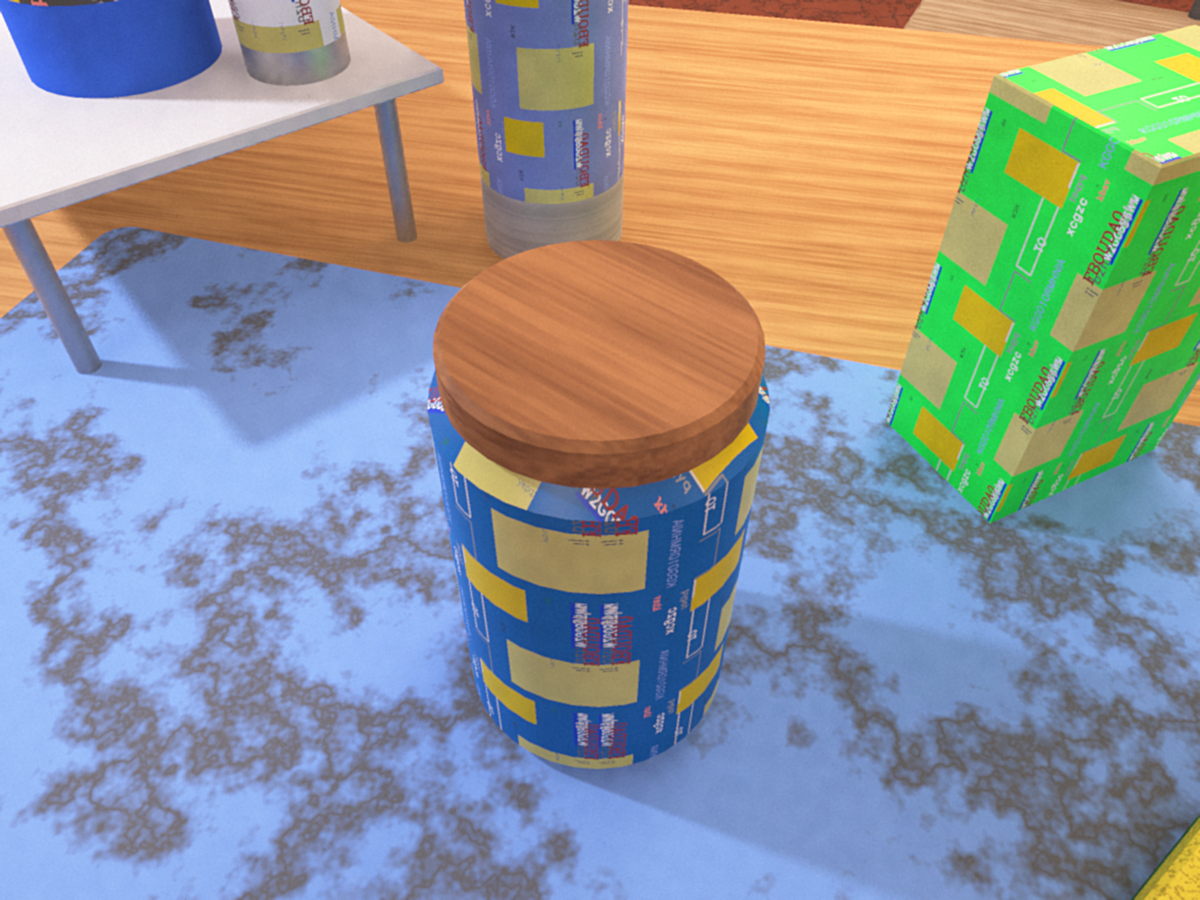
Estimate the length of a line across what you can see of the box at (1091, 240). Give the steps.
True size ~ 17.9 cm
Edges: (1005, 515), (1157, 34)
Size in pixels = sqrt((1157 - 1005)**2 + (515 - 34)**2) = 504 px
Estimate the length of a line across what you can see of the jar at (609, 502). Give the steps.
True size ~ 7.7 cm
Edges: (446, 515), (753, 492)
Size in pixels = sqrt((753 - 446)**2 + (515 - 492)**2) = 308 px
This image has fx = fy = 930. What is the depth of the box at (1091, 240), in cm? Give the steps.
Distance from the camera = focal length * true size / size in pixels = 930 * 17.9 / 504 = 33.0 cm
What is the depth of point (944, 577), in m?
0.35
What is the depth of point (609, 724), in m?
0.27
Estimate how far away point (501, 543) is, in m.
0.22
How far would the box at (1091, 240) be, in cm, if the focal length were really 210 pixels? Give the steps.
Distance from the camera = focal length * true size / size in pixels = 210 * 17.9 / 504 = 7.5 cm
